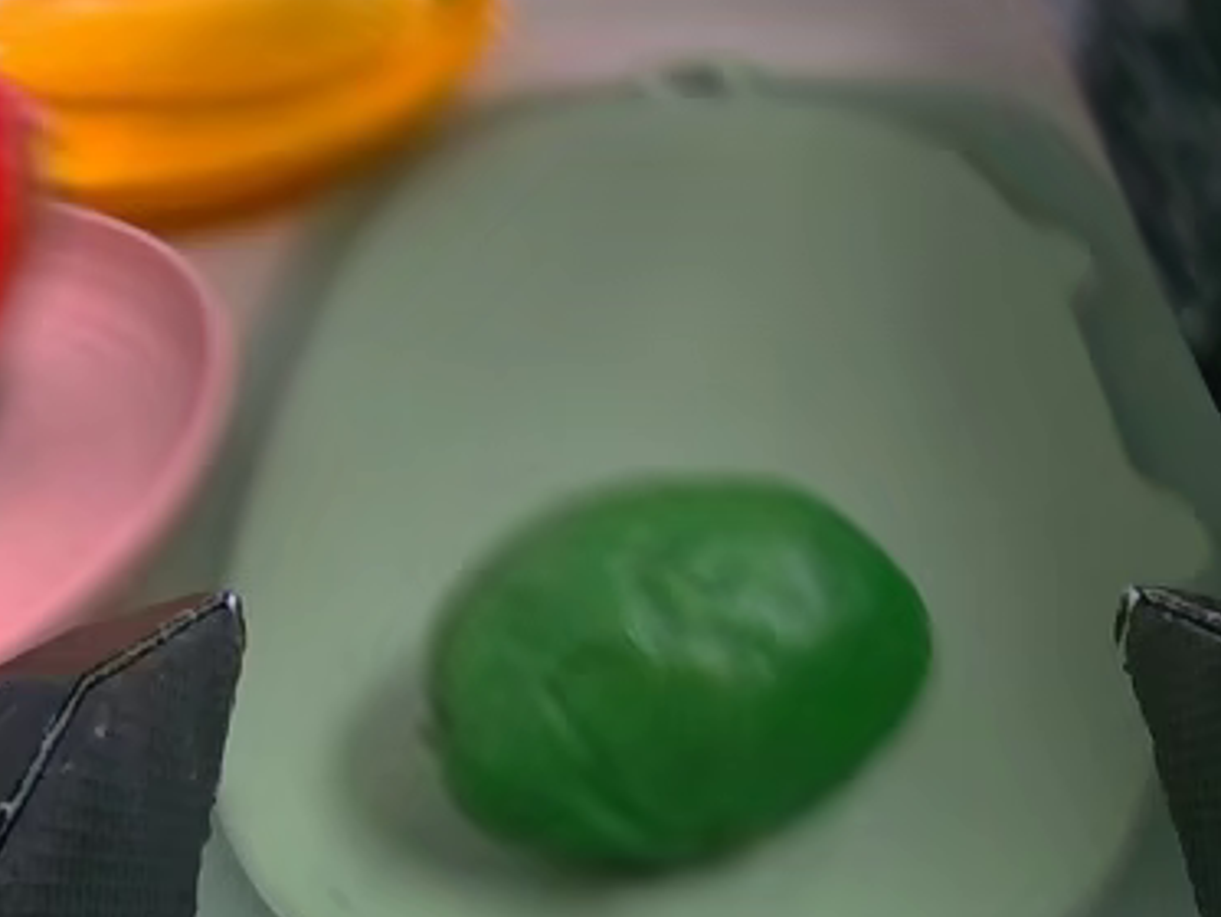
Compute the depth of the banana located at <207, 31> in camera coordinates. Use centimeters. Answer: 41.8 cm
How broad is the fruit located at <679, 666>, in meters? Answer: 0.067 m
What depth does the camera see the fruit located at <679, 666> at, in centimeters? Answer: 16.2 cm
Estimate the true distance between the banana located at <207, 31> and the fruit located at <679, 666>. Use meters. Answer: 0.339 m
